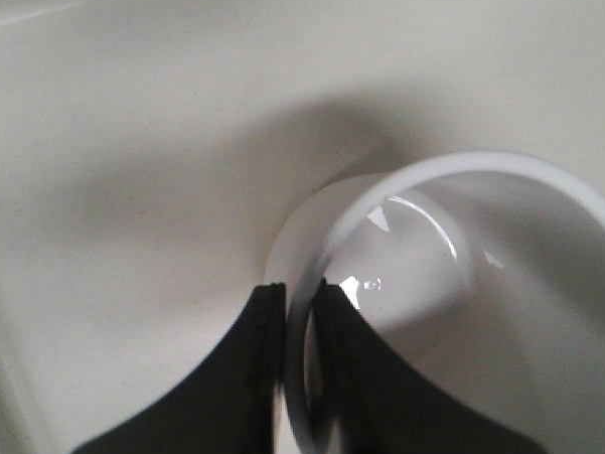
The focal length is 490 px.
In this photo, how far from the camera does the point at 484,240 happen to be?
17.7 cm

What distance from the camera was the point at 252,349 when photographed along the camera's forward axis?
8.8cm

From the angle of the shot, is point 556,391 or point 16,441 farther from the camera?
point 16,441

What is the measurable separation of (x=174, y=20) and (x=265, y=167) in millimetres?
62

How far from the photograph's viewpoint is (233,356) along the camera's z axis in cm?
8.5

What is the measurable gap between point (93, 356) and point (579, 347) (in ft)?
0.524

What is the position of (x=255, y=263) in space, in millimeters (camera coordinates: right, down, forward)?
(-18, 14, 191)

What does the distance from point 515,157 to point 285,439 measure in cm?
14.3

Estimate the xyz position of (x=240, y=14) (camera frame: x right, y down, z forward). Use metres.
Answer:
(-0.023, -0.079, 0.182)

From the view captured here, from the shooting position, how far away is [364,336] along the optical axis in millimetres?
93

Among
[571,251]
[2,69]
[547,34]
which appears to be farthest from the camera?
[547,34]

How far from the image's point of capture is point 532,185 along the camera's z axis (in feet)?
0.438

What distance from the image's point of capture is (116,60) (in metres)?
0.174

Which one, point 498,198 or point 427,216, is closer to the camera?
point 498,198

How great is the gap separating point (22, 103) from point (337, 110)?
113mm

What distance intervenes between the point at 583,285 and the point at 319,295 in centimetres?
8.4

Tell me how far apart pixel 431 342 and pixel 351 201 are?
10.6cm

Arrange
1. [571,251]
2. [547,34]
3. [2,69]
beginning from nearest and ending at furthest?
1. [571,251]
2. [2,69]
3. [547,34]

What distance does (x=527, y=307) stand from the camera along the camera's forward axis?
166mm

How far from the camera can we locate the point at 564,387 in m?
0.149

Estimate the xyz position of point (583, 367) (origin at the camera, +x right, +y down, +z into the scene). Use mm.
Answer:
(80, 40, 145)

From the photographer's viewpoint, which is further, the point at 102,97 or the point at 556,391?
the point at 102,97

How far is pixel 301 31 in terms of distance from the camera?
0.187 meters
